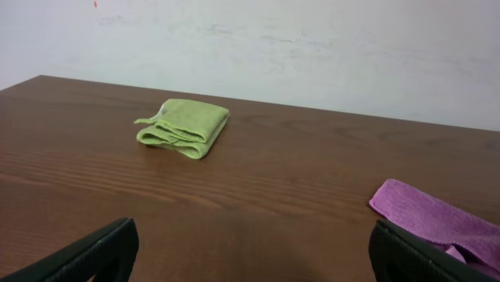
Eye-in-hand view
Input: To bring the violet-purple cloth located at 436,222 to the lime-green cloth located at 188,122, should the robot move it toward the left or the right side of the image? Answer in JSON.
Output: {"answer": "left"}
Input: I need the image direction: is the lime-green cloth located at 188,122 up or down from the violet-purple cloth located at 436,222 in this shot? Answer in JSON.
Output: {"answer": "up"}
